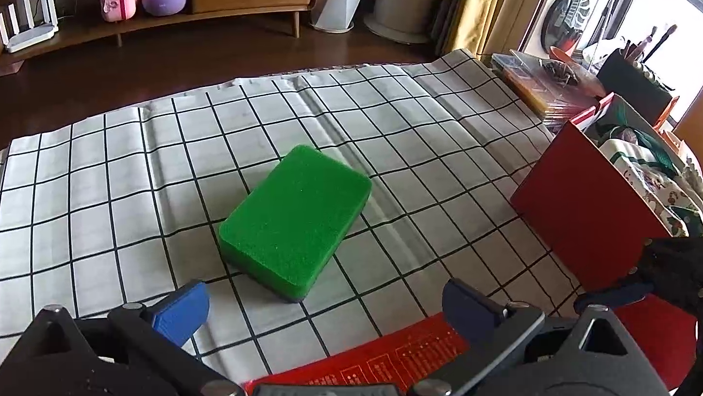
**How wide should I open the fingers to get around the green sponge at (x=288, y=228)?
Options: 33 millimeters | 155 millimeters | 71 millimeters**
71 millimeters

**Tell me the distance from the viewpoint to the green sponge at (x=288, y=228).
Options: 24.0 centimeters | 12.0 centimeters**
24.0 centimeters

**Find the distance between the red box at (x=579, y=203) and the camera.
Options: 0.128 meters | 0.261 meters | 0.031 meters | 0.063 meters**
0.261 meters

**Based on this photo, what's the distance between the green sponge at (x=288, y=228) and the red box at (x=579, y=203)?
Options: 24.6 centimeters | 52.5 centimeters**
24.6 centimeters

